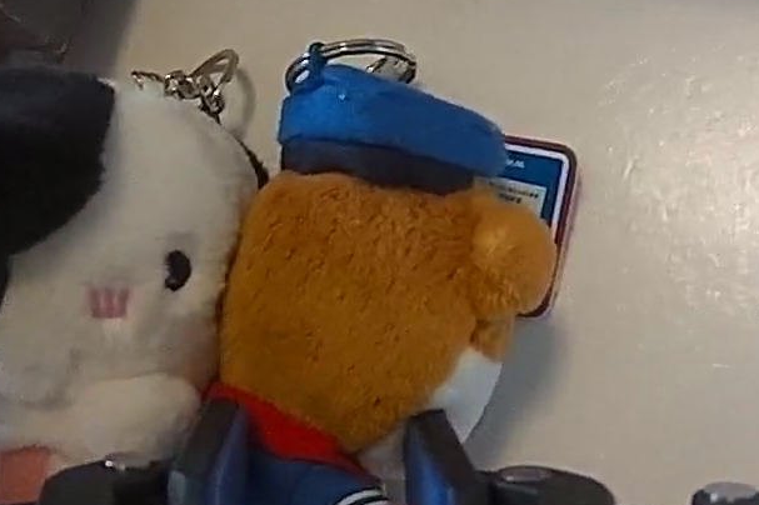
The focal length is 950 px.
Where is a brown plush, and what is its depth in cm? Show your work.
Pixel: (361, 291)
Opposite edges: (301, 419), (429, 194)
Span in the image = √((429 − 301)² + (419 − 194)²) = 259 px
Physical span ≈ 4.3 cm
Distance from the camera = focal length × physical span / span in the image = 950 × 4.3 / 259 = 15.8 cm
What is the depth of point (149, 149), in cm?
15.4
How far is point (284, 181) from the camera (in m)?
0.161
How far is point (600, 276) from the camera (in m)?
0.194
